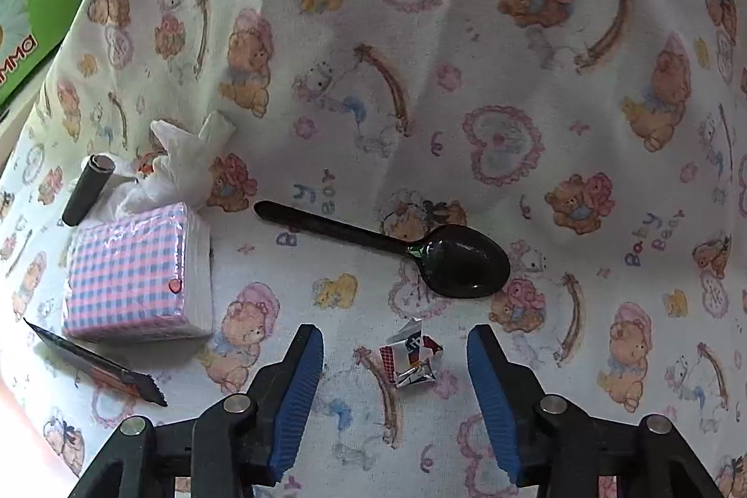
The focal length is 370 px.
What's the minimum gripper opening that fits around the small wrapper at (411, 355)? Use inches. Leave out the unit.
0.9
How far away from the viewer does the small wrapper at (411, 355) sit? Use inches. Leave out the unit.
5.0
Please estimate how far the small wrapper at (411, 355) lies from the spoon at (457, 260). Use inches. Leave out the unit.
1.7
